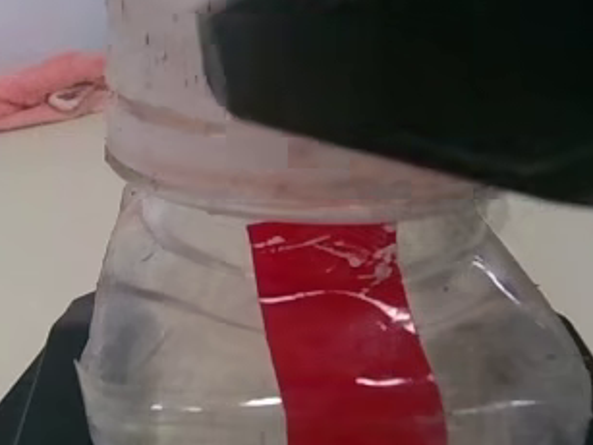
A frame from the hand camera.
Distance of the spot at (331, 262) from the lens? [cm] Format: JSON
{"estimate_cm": 6.1}
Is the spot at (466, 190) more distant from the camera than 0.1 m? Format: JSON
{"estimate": false}
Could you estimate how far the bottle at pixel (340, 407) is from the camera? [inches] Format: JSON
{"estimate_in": 2.2}
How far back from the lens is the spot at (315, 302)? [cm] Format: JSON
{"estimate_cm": 6.1}
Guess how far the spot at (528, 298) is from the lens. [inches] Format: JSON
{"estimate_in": 2.7}
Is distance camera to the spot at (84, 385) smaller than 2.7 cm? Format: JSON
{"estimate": false}
